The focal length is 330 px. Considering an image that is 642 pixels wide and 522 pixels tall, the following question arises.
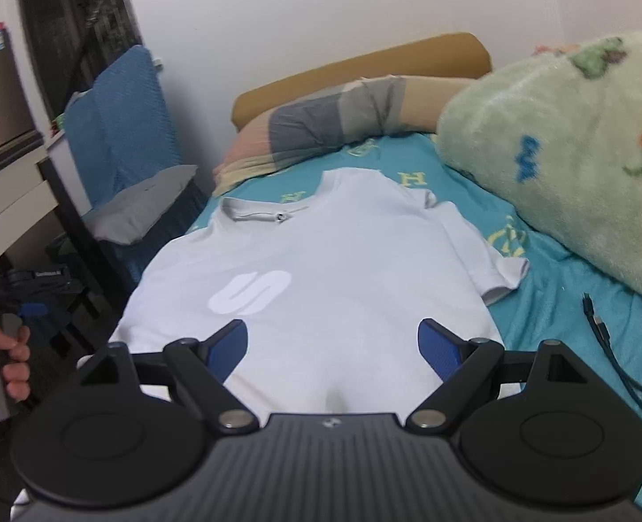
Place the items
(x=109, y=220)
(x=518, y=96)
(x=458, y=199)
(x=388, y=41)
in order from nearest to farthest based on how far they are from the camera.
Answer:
(x=518, y=96)
(x=458, y=199)
(x=109, y=220)
(x=388, y=41)

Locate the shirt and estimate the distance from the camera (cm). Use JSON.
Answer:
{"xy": [328, 272], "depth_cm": 31.1}

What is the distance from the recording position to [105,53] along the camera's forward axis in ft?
3.423

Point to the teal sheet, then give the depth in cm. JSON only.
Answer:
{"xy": [570, 307], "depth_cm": 22.3}

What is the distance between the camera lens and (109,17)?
36.54 inches

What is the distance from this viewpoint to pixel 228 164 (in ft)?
2.261

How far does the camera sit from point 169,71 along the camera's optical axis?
1.011 metres

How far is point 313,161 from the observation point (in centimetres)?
65.3

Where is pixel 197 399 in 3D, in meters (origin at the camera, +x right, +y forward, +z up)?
(-0.027, 0.065, -0.031)

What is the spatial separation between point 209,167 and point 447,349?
1.290 metres

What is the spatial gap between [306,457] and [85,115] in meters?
1.533

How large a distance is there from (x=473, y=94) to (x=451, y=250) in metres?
0.237

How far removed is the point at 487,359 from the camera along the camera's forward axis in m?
0.079

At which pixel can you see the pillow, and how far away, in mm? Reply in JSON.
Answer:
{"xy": [328, 113], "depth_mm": 647}

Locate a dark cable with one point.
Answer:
[606,338]

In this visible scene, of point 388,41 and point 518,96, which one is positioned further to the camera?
point 388,41

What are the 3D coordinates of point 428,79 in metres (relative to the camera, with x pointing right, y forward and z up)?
(0.234, 0.618, 0.397)

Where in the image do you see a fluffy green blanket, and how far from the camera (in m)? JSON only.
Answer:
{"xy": [570, 148], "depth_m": 0.231}

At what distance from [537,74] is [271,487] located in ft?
1.346

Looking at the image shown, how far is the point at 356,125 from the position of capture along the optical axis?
64.0 cm

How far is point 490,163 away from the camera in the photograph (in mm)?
333

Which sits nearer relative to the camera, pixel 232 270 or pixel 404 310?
pixel 404 310
